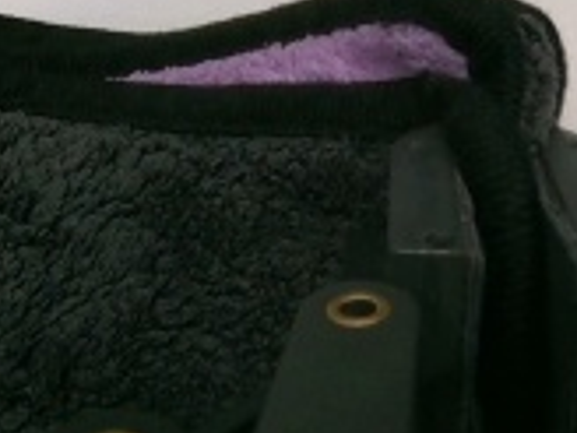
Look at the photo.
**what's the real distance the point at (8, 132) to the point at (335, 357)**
10.7 centimeters

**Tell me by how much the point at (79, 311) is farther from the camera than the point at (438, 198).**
5.2 centimeters

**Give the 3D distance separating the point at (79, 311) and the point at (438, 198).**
7.3 centimeters

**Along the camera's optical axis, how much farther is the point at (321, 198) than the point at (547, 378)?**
4.1 centimeters

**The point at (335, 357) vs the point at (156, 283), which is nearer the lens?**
The point at (335, 357)

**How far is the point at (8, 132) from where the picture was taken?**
14.9 centimeters

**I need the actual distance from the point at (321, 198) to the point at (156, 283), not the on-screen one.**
3.1 centimeters

